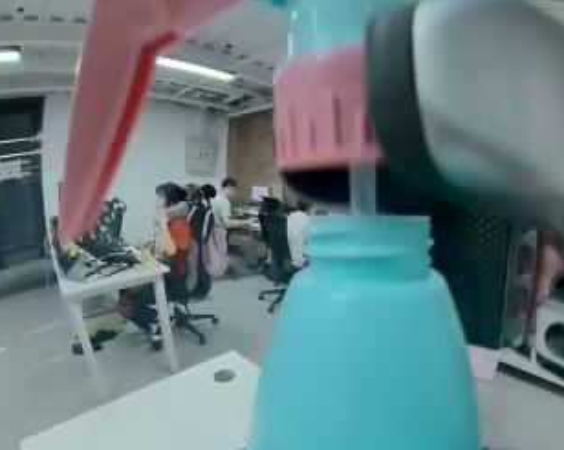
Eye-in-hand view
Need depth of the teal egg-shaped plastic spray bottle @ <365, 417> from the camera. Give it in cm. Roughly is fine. 7
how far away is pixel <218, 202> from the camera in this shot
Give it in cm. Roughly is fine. 392
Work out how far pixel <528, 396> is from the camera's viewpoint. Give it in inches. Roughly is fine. 52
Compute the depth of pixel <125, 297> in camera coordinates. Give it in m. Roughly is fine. 2.23
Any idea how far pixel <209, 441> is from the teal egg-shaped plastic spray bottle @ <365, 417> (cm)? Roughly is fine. 56
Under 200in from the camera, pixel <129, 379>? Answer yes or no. yes
